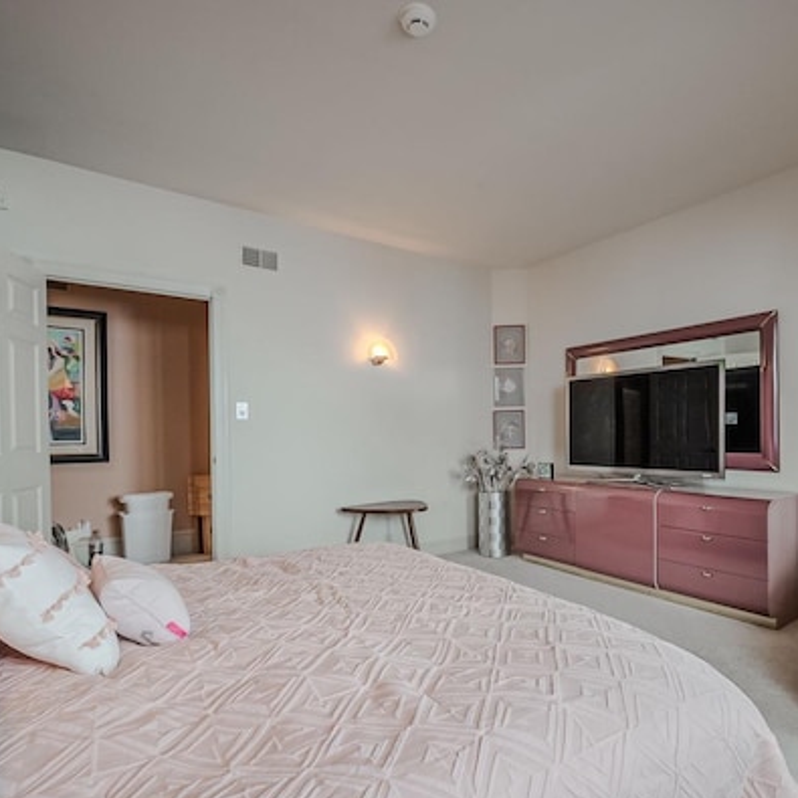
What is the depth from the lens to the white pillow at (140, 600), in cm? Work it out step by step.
Edges: (109, 555), (163, 644)
Actual size across the view ≈ 26.2 cm
Size in the image = √((163 - 109)² + (644 - 555)²) = 104 px
Focal length ≈ 530 px
Depth = focal length · actual size / size in the image = 530 · 26.2 / 104 = 133.5 cm
